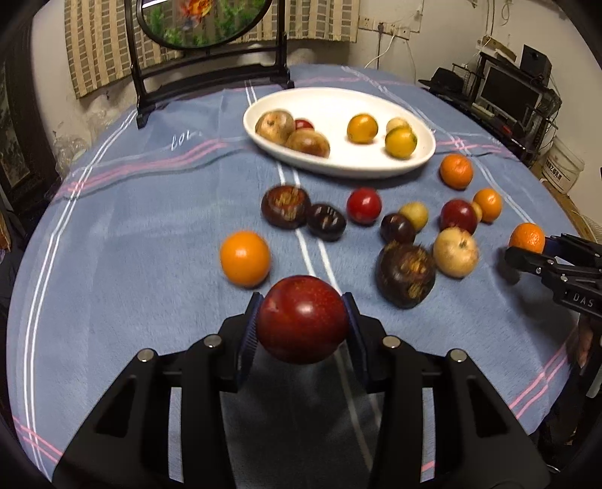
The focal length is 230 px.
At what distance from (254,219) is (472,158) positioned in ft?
1.15

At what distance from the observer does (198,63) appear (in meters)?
0.36

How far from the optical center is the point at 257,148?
24.6cm

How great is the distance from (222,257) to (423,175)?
0.24 m

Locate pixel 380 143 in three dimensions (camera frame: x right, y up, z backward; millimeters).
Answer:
(106, 126, -277)

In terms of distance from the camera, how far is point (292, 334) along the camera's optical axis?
0.09m

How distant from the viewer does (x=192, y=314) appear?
0.457 ft

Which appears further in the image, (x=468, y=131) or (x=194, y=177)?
(x=468, y=131)

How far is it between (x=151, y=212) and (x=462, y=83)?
1.52 meters

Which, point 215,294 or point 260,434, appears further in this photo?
point 215,294

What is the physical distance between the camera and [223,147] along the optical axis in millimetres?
246

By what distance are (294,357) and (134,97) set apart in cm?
134.2

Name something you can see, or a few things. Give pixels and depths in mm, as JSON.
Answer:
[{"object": "plum", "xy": [301, 319], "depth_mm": 88}]

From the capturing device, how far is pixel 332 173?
0.692 feet

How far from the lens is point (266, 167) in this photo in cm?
22.7

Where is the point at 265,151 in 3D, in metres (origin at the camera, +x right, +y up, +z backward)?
(-0.039, 0.095, -0.236)

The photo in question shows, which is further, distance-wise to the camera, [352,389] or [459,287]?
[459,287]

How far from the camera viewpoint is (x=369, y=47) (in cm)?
90.0
